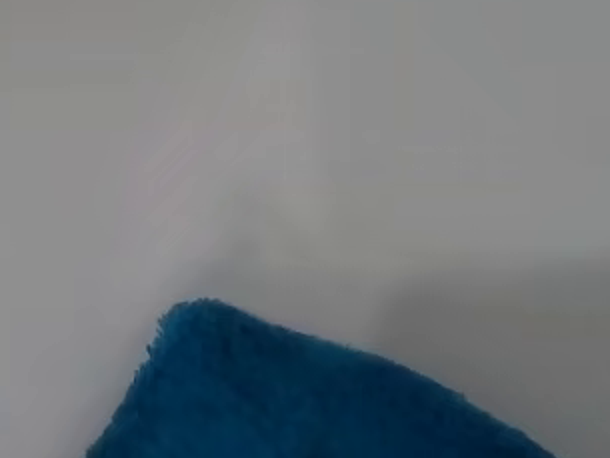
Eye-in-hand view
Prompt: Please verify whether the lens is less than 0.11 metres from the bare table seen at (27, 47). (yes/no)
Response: no

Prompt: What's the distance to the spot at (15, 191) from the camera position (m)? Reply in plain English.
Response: Estimated at 0.198 metres.

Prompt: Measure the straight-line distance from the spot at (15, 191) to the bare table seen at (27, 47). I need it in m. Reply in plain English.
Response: Approximately 0.024 metres.

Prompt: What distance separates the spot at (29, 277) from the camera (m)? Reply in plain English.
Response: The spot at (29, 277) sits about 0.197 metres away.

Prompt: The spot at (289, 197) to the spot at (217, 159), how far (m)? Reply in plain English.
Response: approx 0.014 metres

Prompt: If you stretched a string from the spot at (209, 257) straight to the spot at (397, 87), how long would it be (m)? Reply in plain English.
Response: Estimated: 0.044 metres.

